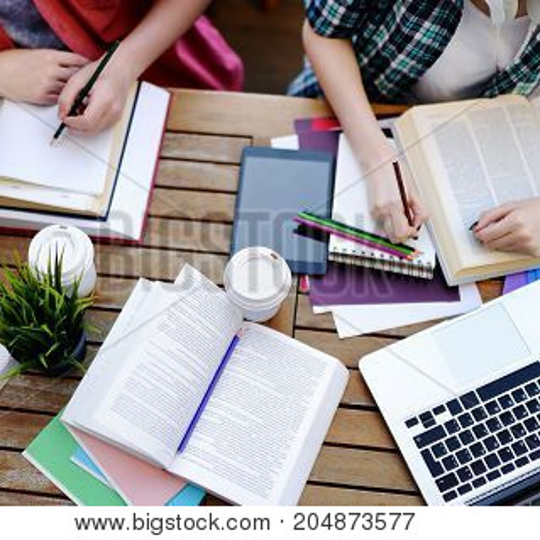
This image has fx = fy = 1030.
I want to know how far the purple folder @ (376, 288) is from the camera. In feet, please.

4.0

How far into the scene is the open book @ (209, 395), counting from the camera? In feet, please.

3.8

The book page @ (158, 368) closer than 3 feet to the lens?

nope

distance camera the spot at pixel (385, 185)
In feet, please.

4.1

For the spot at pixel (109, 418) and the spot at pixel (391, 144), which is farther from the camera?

spot at pixel (391, 144)

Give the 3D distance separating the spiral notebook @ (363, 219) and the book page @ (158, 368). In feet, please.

1.0

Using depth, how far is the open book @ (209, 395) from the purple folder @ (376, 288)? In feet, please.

0.8

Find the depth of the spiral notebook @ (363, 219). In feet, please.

4.1

